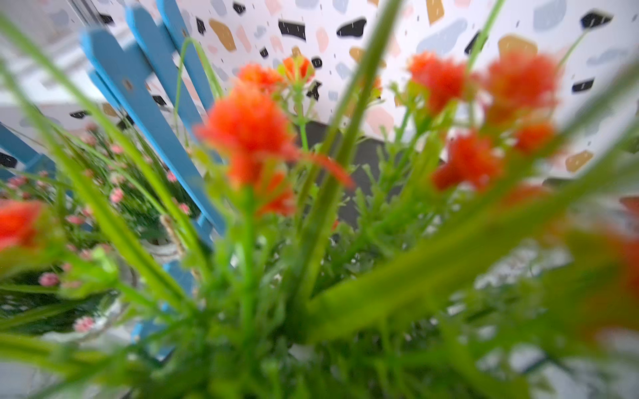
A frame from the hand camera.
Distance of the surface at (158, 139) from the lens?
16.2 cm
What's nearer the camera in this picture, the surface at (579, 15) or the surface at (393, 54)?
the surface at (579, 15)
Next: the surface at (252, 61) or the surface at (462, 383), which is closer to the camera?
the surface at (462, 383)
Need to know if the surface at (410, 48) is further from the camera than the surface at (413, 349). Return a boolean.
true
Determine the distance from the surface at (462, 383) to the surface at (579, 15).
39.6 cm
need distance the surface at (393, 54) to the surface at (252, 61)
28.5 cm
